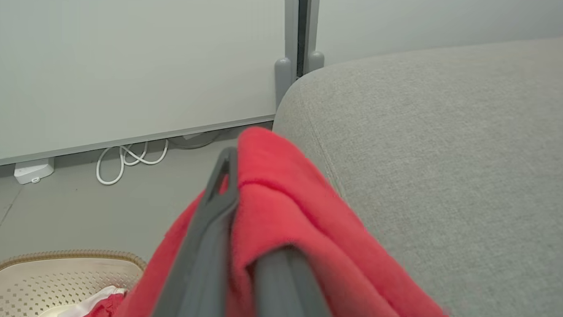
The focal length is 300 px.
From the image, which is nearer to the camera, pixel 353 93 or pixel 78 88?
pixel 353 93

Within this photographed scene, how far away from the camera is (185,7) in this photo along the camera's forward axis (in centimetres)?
56.4

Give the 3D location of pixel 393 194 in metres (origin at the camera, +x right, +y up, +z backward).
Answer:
(0.093, -0.030, -0.270)

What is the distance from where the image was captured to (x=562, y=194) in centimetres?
25.1

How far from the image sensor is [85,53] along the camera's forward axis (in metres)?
0.572

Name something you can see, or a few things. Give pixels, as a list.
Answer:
- clothing [295, 217]

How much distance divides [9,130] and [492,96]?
93.9cm

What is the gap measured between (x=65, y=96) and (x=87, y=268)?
40.7 cm

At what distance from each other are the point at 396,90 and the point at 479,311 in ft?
0.803

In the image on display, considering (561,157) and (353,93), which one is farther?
(353,93)

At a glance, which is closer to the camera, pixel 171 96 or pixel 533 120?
pixel 533 120

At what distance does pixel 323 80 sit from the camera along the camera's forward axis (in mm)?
424

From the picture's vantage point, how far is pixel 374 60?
46.1 cm

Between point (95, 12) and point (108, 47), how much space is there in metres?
0.073

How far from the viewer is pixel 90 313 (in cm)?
44.0

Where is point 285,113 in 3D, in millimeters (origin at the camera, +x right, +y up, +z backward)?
(5, 65, -436)

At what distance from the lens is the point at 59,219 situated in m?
0.654

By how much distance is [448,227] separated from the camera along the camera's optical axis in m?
0.240
